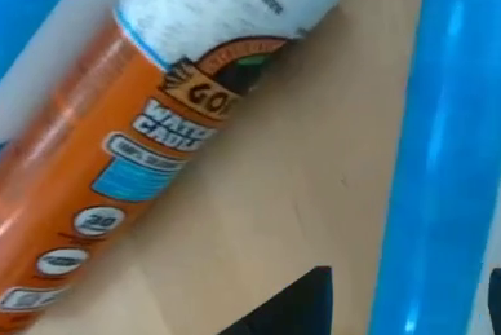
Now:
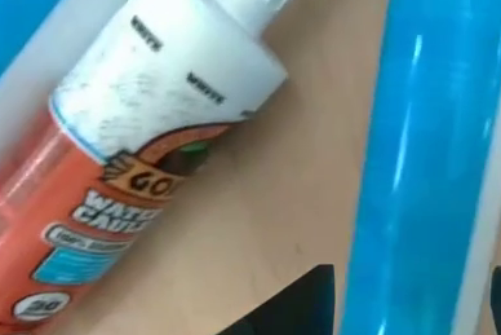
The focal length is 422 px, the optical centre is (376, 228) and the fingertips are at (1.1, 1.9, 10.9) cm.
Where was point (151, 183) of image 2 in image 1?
[208, 96]
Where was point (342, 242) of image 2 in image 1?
[384, 178]
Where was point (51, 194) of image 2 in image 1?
[113, 101]
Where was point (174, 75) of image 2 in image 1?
out of view
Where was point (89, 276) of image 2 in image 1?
[144, 193]
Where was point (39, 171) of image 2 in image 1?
[104, 77]
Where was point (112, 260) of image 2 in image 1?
[166, 180]
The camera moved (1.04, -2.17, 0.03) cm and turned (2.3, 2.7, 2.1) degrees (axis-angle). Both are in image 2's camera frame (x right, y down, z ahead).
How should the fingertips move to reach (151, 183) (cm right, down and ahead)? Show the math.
Match in image 1: (208, 96)
Lens distortion: small
Corrected for the turn = (208, 96) rotated by (-2.3, -2.7, -2.1) degrees = (182, 119)
Shift in y = 119 - 183 = -64 px
Pixels from centre = 119 - 228 = -109 px
Depth = (focal length * move down - pixels from centre * move ahead) / shift = (422 * (-2.17) - (-109) * 0.03) / (-64) = (-915.74 - (-3.27)) / (-64) = -912.47 / (-64) = 14.3 cm
Right of the camera = (x - centre x) * depth / focal length = (151 - 376) * 14.3 / 422 = -7.6 cm
Down from the camera = (y - centre y) * depth / focal length = (183 - 228) * 14.3 / 422 = -1.5 cm
From the fingertips = (right, down, depth) - fingertips = (-7.6, -1.5, 14.3) - (1.1, 1.9, 10.9) = (-8.7, -3.4, 3.4) cm
Between the fingers? no
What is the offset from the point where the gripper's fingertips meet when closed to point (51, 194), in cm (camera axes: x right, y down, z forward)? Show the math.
Match in image 1: (113, 101)
Lens distortion: small
Corrected for the turn = (113, 101) rotated by (-2.3, -2.7, -2.1) degrees = (83, 126)
Shift in y = 126 - 194 = -68 px
Pixels from centre = 126 - 228 = -102 px
Depth = (focal length * move down - pixels from centre * move ahead) / shift = (422 * (-2.17) - (-102) * 0.03) / (-68) = (-915.74 - (-3.06)) / (-68) = -912.68 / (-68) = 13.4 cm
Right of the camera ~ -10.5 cm
Down from the camera ~ -1.1 cm
From the fingertips = (right, down, depth) - fingertips = (-10.5, -1.1, 13.4) - (1.1, 1.9, 10.9) = (-11.6, -3.0, 2.5) cm
Between the fingers? no
